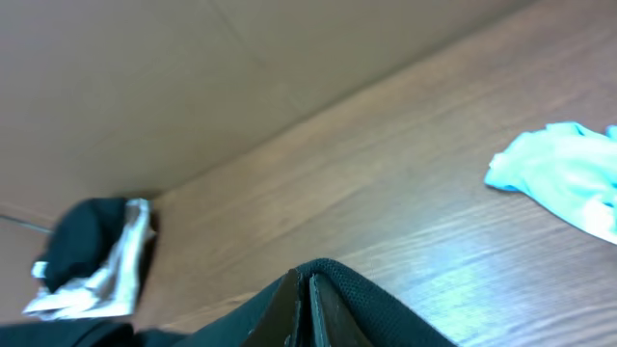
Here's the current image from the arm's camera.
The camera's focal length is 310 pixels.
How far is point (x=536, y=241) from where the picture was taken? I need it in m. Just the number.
0.422

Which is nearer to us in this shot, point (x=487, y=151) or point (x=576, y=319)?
point (x=576, y=319)

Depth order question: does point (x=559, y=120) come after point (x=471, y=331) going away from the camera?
yes

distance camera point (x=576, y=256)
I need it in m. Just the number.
0.393

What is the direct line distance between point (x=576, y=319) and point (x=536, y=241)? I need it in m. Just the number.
0.098

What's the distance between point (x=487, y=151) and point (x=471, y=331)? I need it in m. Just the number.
0.282

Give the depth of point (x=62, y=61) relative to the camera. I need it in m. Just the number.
0.546

